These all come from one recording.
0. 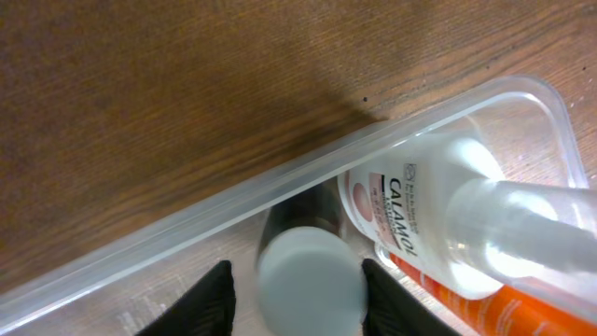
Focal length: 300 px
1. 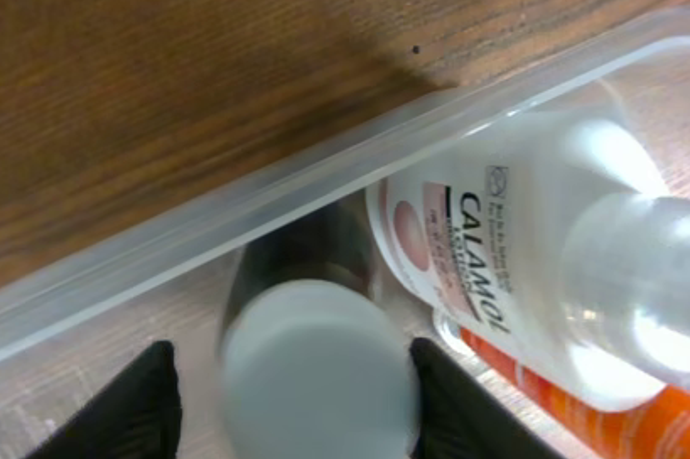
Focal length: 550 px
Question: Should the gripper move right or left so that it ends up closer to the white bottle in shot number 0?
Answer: Right.

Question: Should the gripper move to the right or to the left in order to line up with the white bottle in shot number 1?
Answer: Right.

